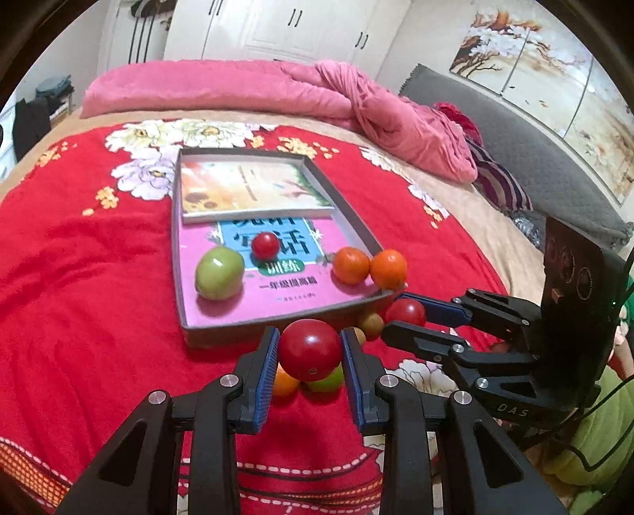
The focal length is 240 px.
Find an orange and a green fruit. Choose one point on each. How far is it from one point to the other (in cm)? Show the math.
Orange: pixel (351, 263), depth: about 24.9 cm
Green fruit: pixel (221, 265), depth: about 18.5 cm
Gap across the image: about 11.2 cm
Depth gap = 24.9 - 18.5 = 6.4 cm
Total distance = sqrt(gap across the image^2 + depth gap^2) = sqrt(11.2^2 + 6.4^2) = 12.9 cm
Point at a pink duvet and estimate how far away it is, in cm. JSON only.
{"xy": [331, 92], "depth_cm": 69.2}
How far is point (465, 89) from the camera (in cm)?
123.1
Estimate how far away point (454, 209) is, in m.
0.564
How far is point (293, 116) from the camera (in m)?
0.683
